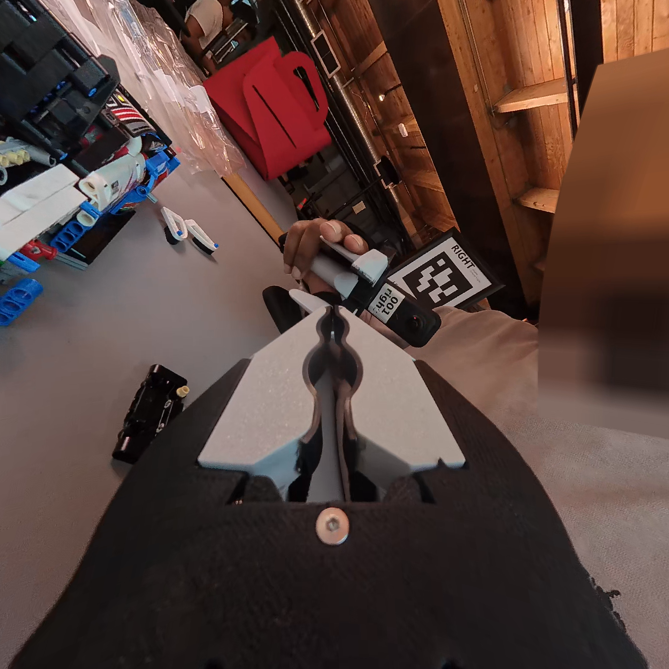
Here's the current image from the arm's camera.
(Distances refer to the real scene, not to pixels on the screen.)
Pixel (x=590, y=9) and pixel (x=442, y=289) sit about 108.0 inches from each other.
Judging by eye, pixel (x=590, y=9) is 75.5 inches from the camera.
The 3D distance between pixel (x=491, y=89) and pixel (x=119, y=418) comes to 185.9 inches.
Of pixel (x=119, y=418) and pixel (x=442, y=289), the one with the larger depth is pixel (x=442, y=289).
